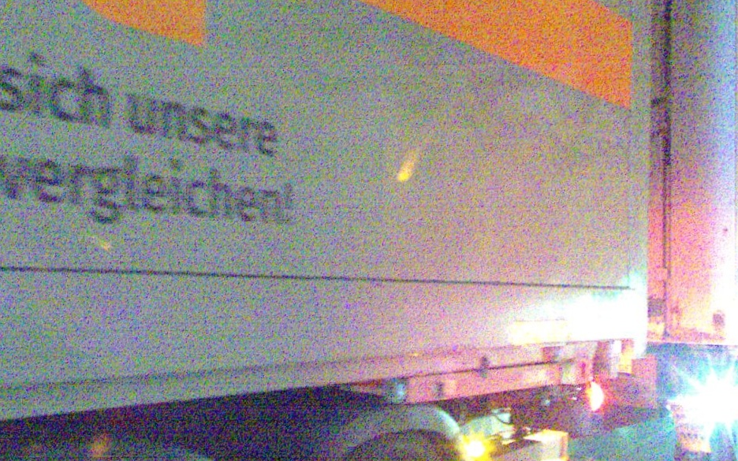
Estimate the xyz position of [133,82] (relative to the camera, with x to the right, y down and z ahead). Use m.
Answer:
(-0.60, -0.37, 1.96)

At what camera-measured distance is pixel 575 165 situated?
3.99 metres

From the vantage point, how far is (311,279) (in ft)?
8.27

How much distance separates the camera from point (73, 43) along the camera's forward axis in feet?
5.73

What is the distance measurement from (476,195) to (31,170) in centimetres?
188

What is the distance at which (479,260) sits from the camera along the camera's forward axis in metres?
3.32

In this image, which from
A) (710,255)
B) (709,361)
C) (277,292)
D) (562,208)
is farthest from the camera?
(709,361)

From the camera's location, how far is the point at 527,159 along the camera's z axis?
3.64 meters

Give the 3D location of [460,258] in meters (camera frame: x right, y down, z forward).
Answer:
(0.34, 0.11, 3.19)

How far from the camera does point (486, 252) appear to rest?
3354mm

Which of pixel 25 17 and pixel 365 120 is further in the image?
pixel 365 120

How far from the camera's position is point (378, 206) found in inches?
110

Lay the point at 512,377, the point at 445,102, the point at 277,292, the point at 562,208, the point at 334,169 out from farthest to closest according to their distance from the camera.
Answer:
the point at 562,208 → the point at 512,377 → the point at 445,102 → the point at 334,169 → the point at 277,292

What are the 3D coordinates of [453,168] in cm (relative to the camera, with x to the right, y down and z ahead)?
(31, -23, 319)

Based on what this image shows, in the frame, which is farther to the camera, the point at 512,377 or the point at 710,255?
the point at 710,255

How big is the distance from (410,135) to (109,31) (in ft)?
4.54

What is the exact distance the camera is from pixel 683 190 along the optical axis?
6110mm

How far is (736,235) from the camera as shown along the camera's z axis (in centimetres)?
592

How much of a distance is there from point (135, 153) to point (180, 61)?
31 centimetres

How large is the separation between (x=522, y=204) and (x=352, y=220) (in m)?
1.16

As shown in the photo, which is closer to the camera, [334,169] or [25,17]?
[25,17]

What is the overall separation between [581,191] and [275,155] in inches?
81.9

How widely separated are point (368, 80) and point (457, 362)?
3.80 feet
